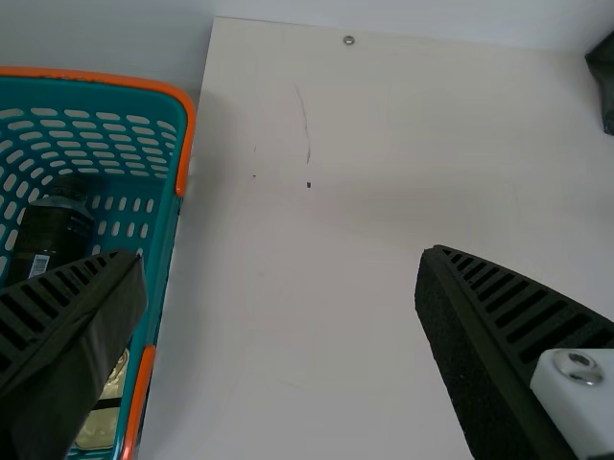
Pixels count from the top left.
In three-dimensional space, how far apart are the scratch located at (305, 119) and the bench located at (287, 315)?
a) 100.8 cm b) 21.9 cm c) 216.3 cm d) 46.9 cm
b)
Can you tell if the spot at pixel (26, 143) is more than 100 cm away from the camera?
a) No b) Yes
a)
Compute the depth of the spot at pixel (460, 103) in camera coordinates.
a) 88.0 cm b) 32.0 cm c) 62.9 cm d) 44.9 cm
d)
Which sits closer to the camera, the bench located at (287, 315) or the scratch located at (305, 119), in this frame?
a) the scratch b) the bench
b)
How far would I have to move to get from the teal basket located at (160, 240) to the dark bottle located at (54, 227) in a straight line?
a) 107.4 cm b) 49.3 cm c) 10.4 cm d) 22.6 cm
d)
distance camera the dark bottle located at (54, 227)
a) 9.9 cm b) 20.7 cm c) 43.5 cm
c)
